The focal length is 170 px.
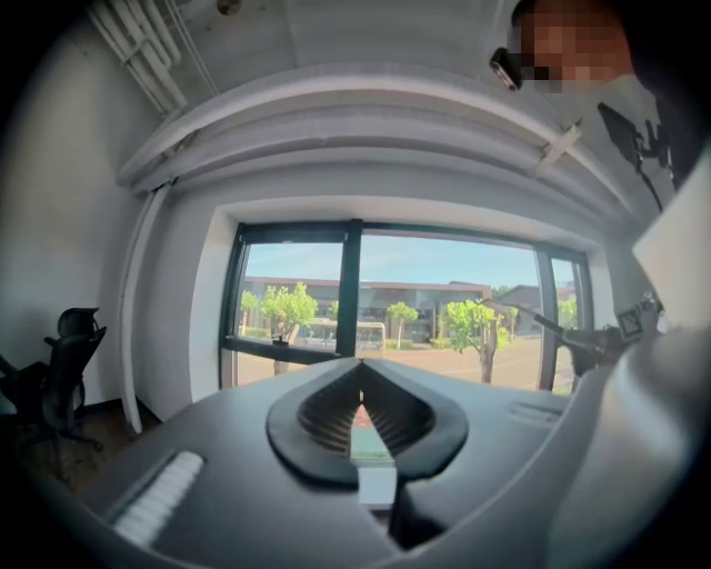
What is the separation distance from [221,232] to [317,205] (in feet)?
2.000

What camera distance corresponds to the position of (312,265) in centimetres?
103.2

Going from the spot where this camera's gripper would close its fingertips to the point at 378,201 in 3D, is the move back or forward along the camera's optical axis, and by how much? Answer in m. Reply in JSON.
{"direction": "forward", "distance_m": 0.657}

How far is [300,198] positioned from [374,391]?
859mm

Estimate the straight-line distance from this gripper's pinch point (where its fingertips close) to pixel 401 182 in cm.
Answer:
84.3

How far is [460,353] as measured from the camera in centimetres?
88.0

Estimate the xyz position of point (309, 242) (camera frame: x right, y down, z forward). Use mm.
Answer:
(-306, -252, 1048)

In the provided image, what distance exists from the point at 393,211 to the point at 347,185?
283 millimetres

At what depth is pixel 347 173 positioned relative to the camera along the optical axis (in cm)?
74.0

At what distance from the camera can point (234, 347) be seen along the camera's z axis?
32.71 inches

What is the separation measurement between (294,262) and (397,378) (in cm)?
106.3

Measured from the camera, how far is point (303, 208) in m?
0.839

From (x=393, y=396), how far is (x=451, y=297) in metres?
1.035

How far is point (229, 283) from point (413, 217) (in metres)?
1.179

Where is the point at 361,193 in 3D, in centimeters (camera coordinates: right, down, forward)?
(2.3, -41.1, 73.1)

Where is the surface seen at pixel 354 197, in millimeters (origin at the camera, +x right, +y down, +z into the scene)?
(-8, -398, 740)

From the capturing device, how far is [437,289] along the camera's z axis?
952mm

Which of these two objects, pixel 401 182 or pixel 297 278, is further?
pixel 297 278

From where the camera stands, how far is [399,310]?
0.924 meters

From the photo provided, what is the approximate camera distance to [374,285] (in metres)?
0.946

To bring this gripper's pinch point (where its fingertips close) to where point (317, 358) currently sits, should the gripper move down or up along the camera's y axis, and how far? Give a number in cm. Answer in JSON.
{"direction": "down", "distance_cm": 35.0}

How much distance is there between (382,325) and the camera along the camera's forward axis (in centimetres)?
90.6

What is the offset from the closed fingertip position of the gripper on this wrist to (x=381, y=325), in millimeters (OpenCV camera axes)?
(130, 187, 796)
